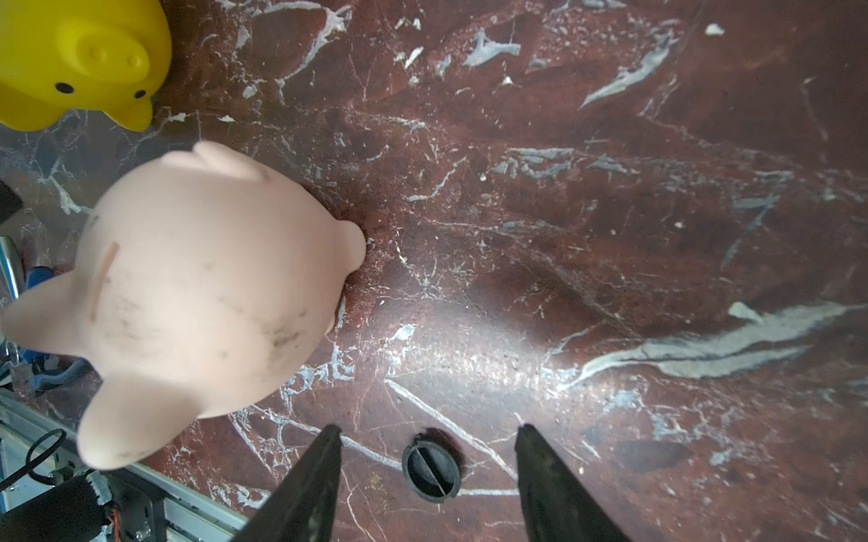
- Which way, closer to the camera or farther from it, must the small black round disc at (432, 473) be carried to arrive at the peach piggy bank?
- closer
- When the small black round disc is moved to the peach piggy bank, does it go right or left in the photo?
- left
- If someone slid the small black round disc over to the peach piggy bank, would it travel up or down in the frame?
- up
